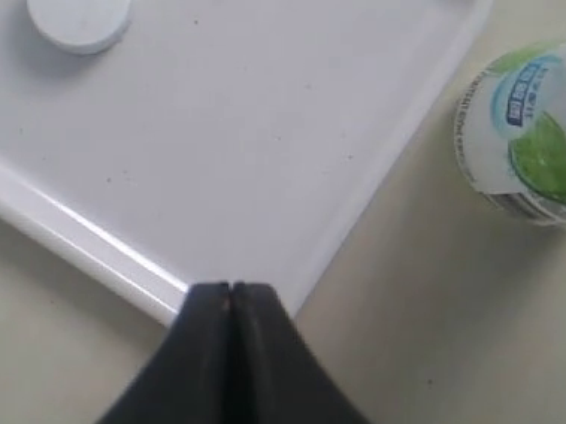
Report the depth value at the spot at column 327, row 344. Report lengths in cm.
I'd estimate 30.7 cm.

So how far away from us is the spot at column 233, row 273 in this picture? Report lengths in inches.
Looks like 11.8 in.

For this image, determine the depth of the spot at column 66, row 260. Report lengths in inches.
It's 11.4 in away.

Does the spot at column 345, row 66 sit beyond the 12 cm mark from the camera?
Yes.

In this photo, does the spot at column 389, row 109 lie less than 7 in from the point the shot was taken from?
No.

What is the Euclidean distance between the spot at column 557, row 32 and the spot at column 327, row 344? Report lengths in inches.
About 6.3 in, straight-line.

